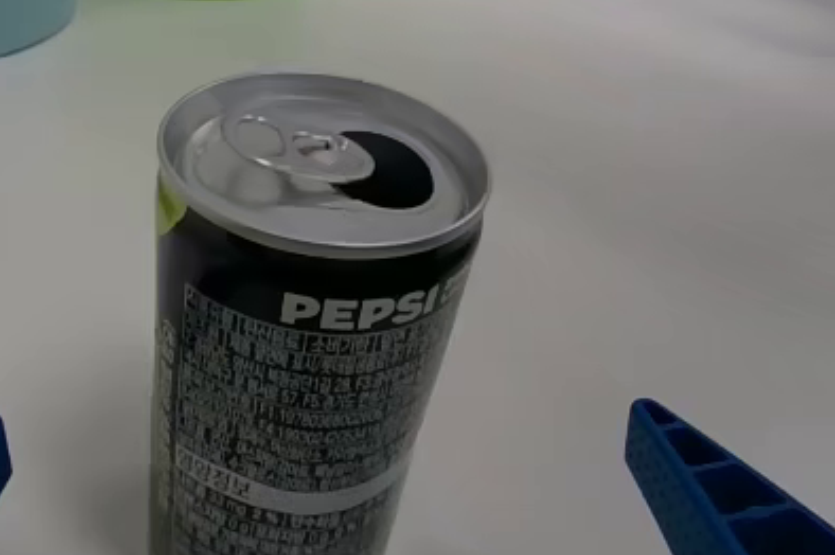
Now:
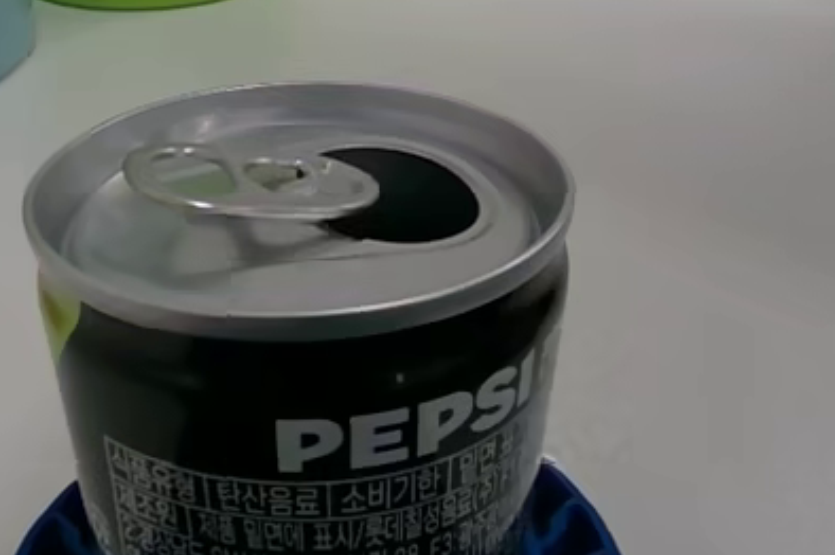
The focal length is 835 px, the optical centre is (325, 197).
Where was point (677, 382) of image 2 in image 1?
[575, 344]
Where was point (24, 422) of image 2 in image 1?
[63, 309]
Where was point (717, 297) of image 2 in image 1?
[619, 289]
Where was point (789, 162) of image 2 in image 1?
[699, 196]
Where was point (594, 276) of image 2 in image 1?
[525, 261]
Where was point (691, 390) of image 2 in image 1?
[586, 351]
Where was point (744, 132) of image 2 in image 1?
[669, 168]
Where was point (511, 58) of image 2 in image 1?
[486, 82]
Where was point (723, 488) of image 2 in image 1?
[596, 419]
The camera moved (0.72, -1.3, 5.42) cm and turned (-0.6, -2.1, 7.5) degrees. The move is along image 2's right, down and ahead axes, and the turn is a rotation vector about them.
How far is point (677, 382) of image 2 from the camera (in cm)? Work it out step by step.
Match in image 1: (575, 344)
Lens distortion: small
With the camera's turn undone = (575, 344) rotated by (0.6, 2.1, -7.5) degrees = (625, 301)
Parallax in y = 301 - 382 = -81 px
Pixels from centre = 301 - 197 = 104 px
Depth = (focal length · move down - pixels from centre · move ahead) / parallax = (835 · (-1.3) - 104 · 5.42) / (-81) = (-1085.5 - 563.68) / (-81) = -1649.18 / (-81) = 20.4 cm
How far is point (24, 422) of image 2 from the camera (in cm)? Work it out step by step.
Match in image 1: (63, 309)
Lens distortion: small
With the camera's turn undone = (63, 309) rotated by (0.6, 2.1, -7.5) degrees = (113, 330)
Parallax in y = 330 - 422 = -92 px
Pixels from centre = 330 - 197 = 133 px
Depth = (focal length · move down - pixels from centre · move ahead) / parallax = (835 · (-1.3) - 133 · 5.42) / (-92) = (-1085.5 - 720.86) / (-92) = -1806.36 / (-92) = 19.6 cm
